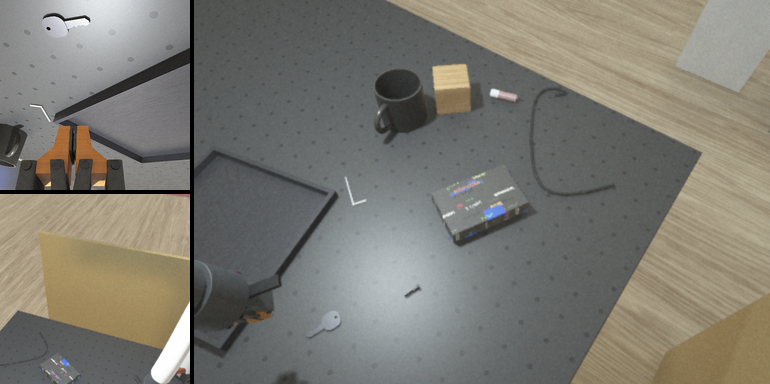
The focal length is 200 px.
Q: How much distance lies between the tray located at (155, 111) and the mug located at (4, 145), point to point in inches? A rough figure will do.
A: 13
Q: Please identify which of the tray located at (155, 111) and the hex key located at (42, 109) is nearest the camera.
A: tray
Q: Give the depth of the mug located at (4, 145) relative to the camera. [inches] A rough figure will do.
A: 17
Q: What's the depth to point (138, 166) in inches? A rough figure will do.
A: 21
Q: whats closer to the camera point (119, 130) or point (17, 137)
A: point (119, 130)
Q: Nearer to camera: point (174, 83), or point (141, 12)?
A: point (141, 12)
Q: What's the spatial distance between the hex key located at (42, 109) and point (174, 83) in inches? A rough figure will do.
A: 9
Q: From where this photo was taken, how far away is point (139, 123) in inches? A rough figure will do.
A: 12
